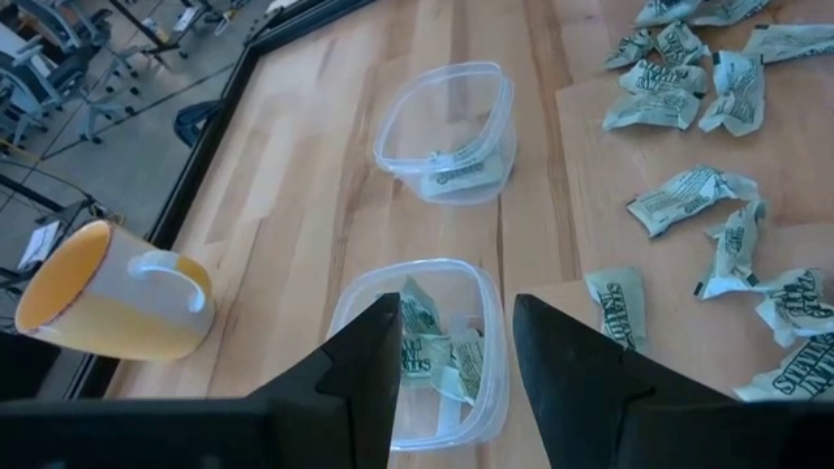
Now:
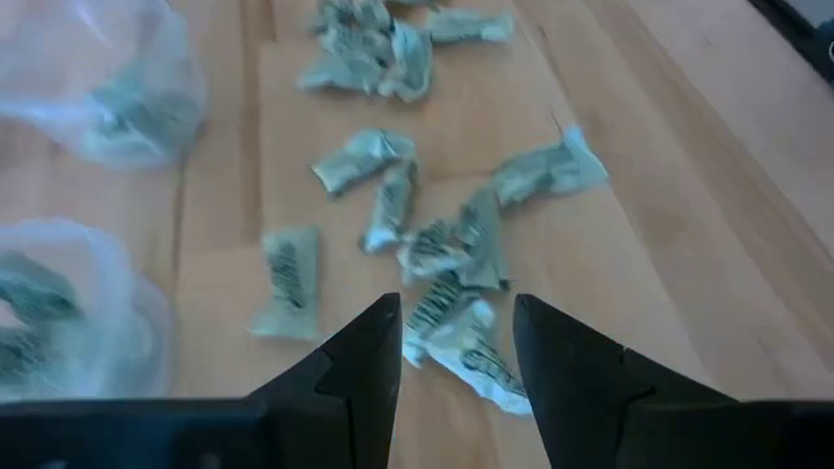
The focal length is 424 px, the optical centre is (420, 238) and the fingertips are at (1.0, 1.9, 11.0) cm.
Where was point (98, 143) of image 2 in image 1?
[431, 188]
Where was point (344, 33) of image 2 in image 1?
[651, 69]
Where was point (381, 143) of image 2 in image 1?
[715, 184]
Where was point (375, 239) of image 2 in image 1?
[718, 286]
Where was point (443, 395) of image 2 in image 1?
out of view
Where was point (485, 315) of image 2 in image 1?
out of view
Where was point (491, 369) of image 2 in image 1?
out of view
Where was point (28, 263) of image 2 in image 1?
[416, 288]
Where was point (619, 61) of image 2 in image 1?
out of view
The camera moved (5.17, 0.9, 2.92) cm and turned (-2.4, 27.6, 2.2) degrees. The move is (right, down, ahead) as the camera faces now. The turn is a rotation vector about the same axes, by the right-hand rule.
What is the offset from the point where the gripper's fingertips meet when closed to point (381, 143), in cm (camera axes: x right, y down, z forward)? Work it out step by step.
Same point in image 1: (715, 184)
Lens distortion: small
With the camera's turn undone = (715, 184) rotated by (2.4, -27.6, -2.2) degrees = (473, 171)
Shift in x = 473 - 381 = 92 px
Pixels from centre = 473 - 420 = 53 px
Depth = (focal length * move right - pixels from centre * move ahead) / shift = (424 * 5.17 - 53 * 2.92) / 92 = (2192.08 - 154.76) / 92 = 2037.32 / 92 = 22.1 cm
Right of the camera = (x - centre x) * depth / focal length = (381 - 420) * 22.1 / 424 = -2.0 cm
Down from the camera = (y - centre y) * depth / focal length = (143 - 238) * 22.1 / 424 = -5.0 cm
From the fingertips = (right, down, depth) - fingertips = (-2.0, -5.0, 22.1) - (1.0, 1.9, 11.0) = (-3.0, -6.9, 11.1) cm
If I closed now, would that point be between the fingertips? no
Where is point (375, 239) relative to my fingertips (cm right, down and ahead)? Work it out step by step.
Same point in image 1: (718, 286)
Lens distortion: small
With the camera's turn undone = (718, 286) rotated by (2.4, -27.6, -2.2) degrees = (476, 255)
Shift in x = 476 - 375 = 101 px
Pixels from centre = 476 - 420 = 56 px
Depth = (focal length * move right - pixels from centre * move ahead) / shift = (424 * 5.17 - 56 * 2.92) / 101 = (2192.08 - 163.52) / 101 = 2028.56 / 101 = 20.1 cm
Right of the camera = (x - centre x) * depth / focal length = (375 - 420) * 20.1 / 424 = -2.1 cm
Down from the camera = (y - centre y) * depth / focal length = (239 - 238) * 20.1 / 424 = 0.0 cm
From the fingertips = (right, down, depth) - fingertips = (-2.1, 0.0, 20.1) - (1.0, 1.9, 11.0) = (-3.1, -1.9, 9.1) cm
If I closed now, would that point be between the fingertips? no
